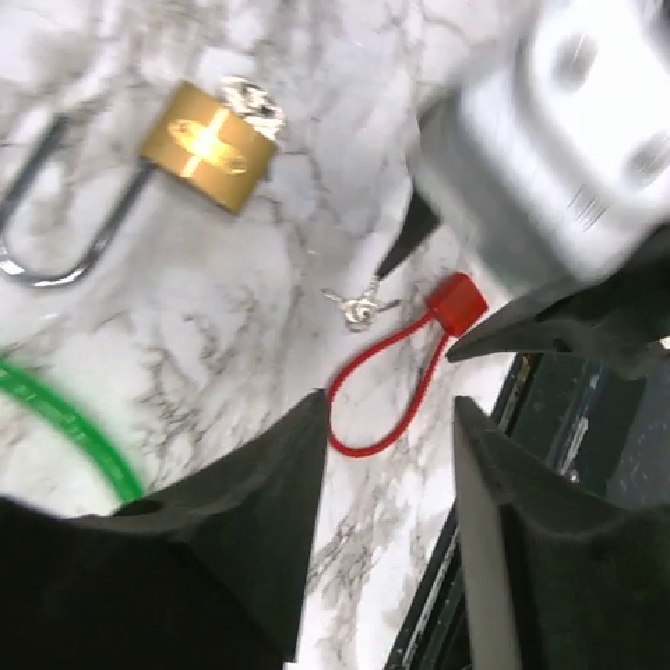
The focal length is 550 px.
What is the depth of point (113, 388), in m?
0.28
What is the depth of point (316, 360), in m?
0.34
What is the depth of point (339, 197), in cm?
33.4
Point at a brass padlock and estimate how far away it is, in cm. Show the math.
Pixel: (201, 143)
Edge pixels: (188, 182), (232, 112)
Size in the image = √((232 - 188)² + (182 - 112)²) = 83 px
Physical size ≈ 4.3 cm
Depth = focal length · physical size / size in the image = 550 · 4.3 / 83 = 28.5 cm
